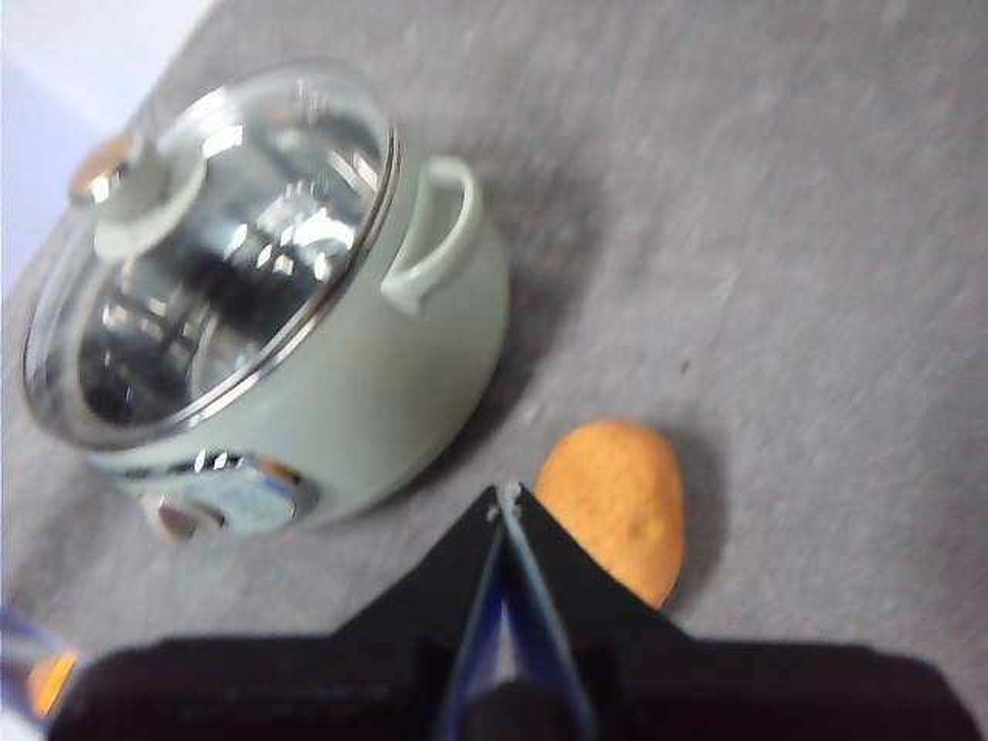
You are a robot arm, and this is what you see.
Edge to edge, the pot spans 8.4 inches.
Edge to edge, the lid knob at pixel (121,176) spans 1.5 inches.
Between the lid knob at pixel (121,176) and the pot, the lens is nearest to the lid knob.
